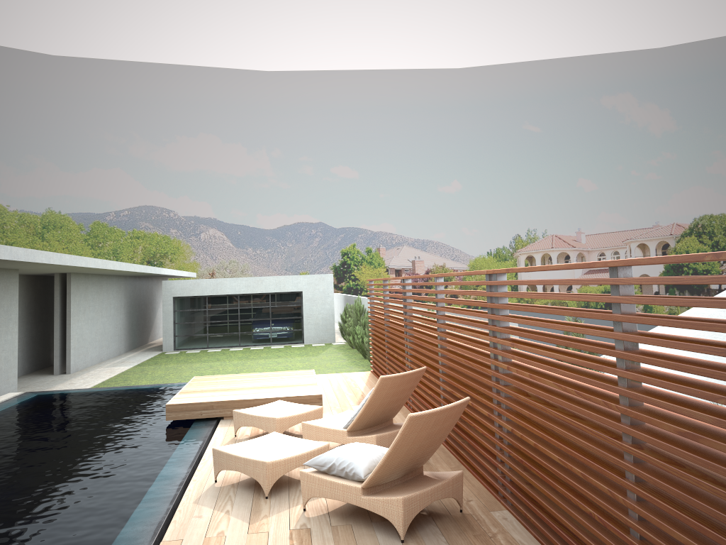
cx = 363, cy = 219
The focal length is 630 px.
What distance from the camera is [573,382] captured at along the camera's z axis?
3.66 m

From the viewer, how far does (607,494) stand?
324cm

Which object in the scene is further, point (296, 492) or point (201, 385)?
point (201, 385)

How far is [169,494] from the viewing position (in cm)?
524

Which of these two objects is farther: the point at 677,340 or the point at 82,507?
the point at 82,507

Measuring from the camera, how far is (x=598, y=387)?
3.14m

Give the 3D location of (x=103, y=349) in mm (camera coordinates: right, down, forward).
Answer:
(-9043, 4507, 21804)

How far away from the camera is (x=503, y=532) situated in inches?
163

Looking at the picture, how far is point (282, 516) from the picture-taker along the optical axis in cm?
461

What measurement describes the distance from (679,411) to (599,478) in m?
0.94

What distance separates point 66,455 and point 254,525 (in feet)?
10.7

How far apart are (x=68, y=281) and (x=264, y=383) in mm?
11918

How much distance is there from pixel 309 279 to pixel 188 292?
4.84 meters

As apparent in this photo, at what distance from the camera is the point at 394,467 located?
4330 mm

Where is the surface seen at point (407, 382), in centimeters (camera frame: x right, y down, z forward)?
(43, 157, 606)

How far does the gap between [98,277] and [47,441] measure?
49.8ft

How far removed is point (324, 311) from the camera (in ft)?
83.7

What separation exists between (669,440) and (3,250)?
1126cm

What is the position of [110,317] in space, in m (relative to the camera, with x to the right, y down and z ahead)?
(-9.20, 3.55, 22.80)

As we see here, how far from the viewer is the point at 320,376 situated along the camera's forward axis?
37.8ft

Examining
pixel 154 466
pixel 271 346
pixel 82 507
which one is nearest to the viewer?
pixel 82 507

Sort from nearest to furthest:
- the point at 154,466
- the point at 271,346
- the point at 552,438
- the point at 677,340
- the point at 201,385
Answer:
the point at 677,340
the point at 552,438
the point at 154,466
the point at 201,385
the point at 271,346

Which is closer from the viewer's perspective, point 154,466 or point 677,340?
point 677,340
